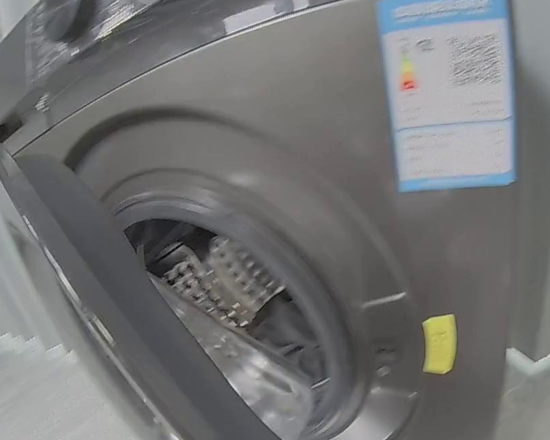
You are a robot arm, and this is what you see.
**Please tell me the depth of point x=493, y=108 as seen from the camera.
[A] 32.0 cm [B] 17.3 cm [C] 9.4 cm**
B

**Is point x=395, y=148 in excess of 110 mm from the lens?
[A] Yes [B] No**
A

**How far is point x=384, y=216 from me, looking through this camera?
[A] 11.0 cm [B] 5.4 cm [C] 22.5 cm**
C

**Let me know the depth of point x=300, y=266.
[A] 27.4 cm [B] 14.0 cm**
A

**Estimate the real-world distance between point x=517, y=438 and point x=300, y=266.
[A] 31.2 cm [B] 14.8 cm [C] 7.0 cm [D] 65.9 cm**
D

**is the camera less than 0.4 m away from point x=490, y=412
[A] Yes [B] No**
A

